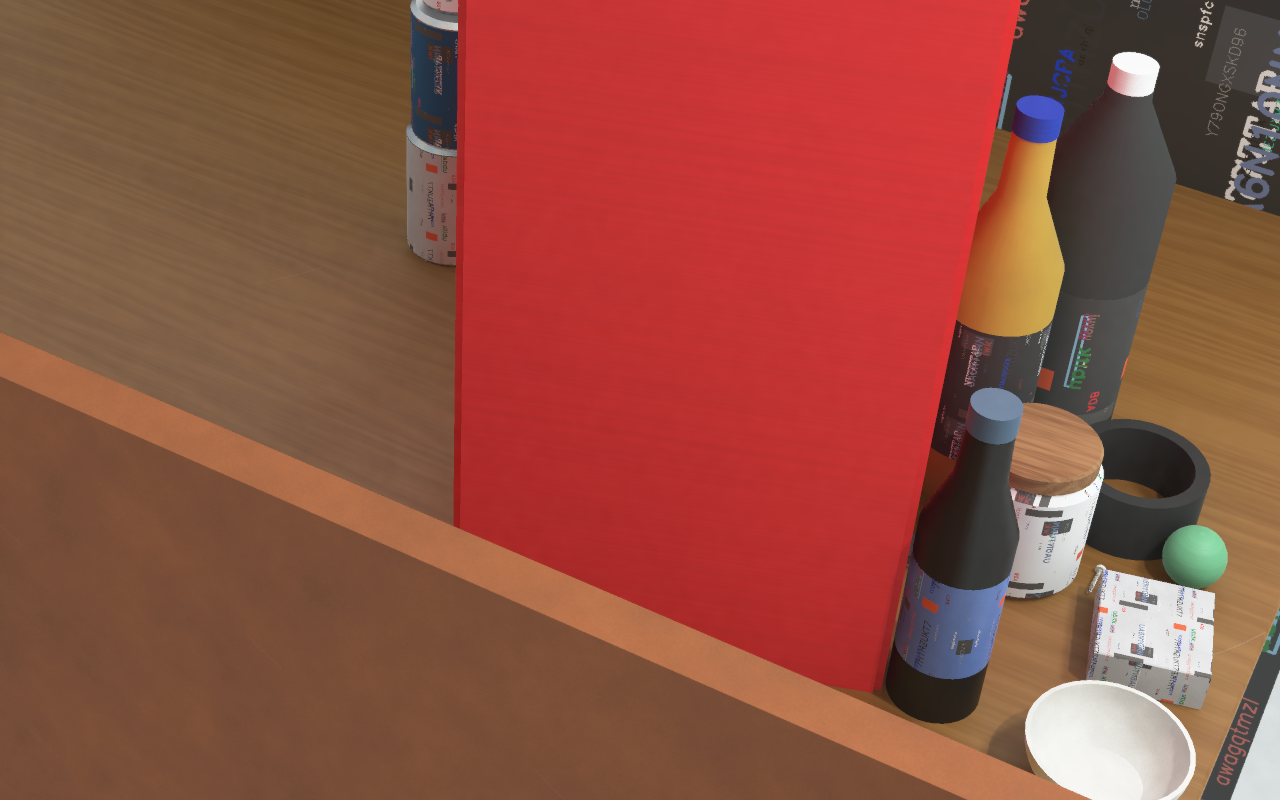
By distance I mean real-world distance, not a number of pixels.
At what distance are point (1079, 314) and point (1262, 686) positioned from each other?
2.712ft

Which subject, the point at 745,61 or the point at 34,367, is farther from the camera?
the point at 745,61

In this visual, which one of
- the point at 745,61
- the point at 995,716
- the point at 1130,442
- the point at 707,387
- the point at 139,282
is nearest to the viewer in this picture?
the point at 745,61

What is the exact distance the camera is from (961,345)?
132.2 cm

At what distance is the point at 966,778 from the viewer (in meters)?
0.59

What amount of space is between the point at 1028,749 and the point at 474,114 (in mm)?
496

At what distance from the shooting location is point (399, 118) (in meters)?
1.76

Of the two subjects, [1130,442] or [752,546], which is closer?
[752,546]

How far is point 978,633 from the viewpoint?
3.895 ft

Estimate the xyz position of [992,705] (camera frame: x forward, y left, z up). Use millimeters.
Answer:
(1248, -223, -193)

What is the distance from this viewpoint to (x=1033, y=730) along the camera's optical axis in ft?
3.93

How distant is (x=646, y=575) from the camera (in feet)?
4.01

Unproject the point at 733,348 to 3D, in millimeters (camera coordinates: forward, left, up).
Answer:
(1105, -52, 29)

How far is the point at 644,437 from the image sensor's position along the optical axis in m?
1.16

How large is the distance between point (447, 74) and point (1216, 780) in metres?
1.19

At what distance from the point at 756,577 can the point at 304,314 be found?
0.49 metres

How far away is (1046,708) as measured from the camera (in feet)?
3.97
